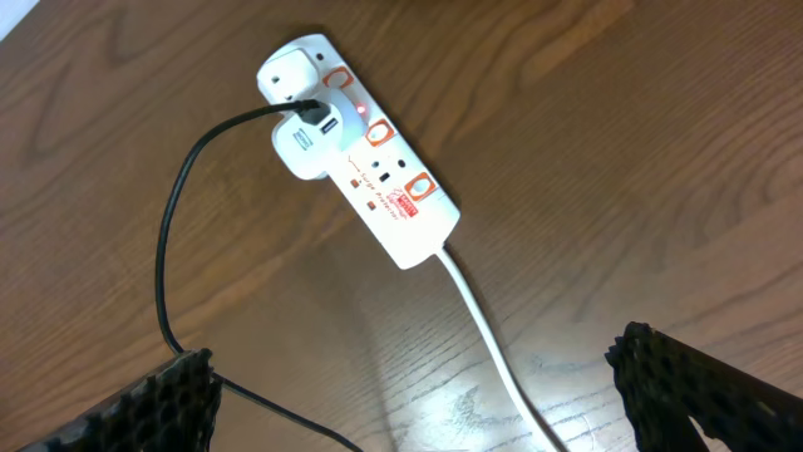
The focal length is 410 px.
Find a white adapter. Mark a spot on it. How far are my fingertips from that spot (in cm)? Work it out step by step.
Where the fingertips would meet: pixel (396, 373), depth ≈ 9.5 cm
White adapter: pixel (344, 143), depth ≈ 29.9 cm
Ahead = object depth - fingertip depth = 29.9 - 9.5 = 20.4 cm
Right of the fingertips ≈ -3.9 cm
Down from the fingertips ≈ -9.4 cm
Total distance = sqrt(ahead^2 + right^2 + down^2) = sqrt(20.4^2 + (-3.9)^2 + (-9.4)^2) = 22.8 cm
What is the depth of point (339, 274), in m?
0.364
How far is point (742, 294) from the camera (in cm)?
31.4
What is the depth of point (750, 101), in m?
0.304
